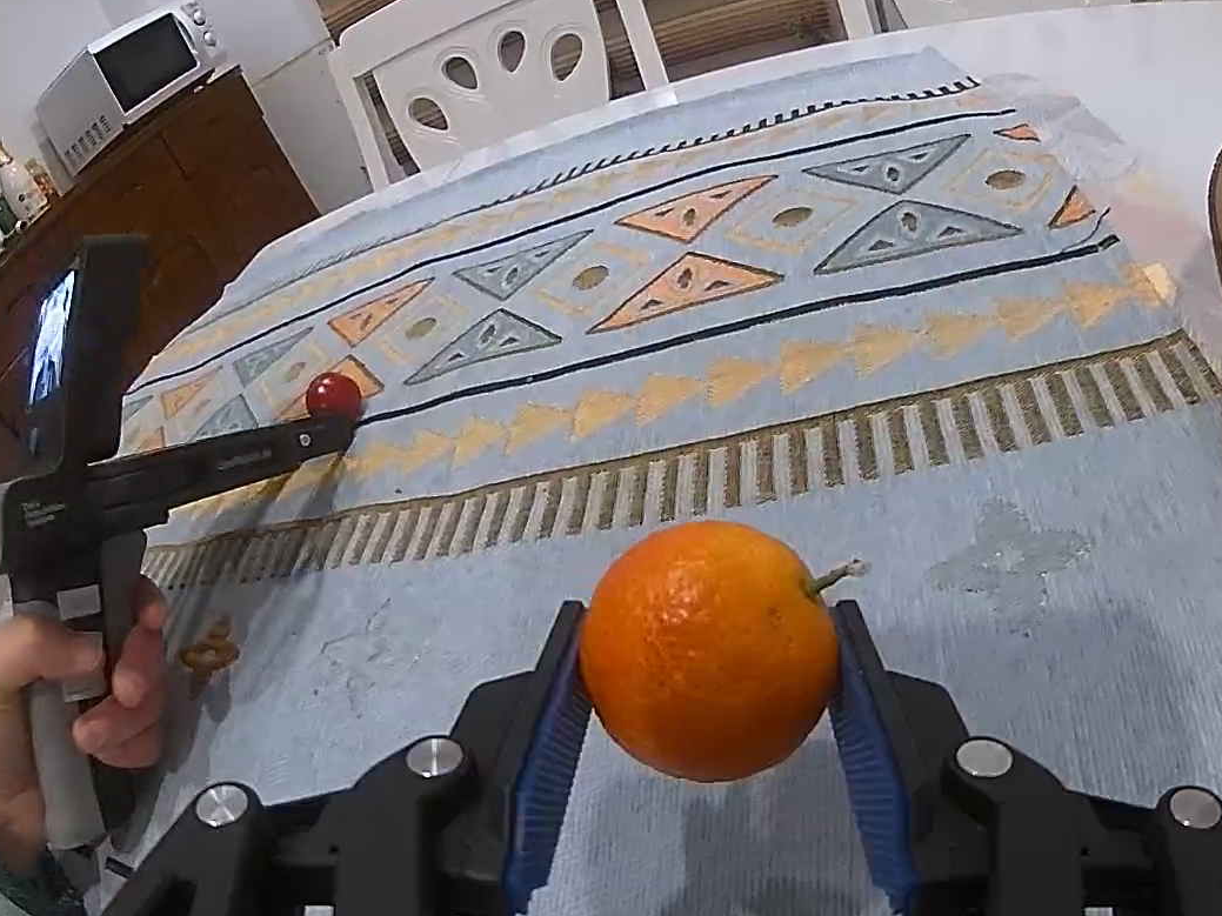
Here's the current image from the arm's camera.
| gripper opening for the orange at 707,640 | 0.04 m |
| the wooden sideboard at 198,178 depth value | 1.34 m |
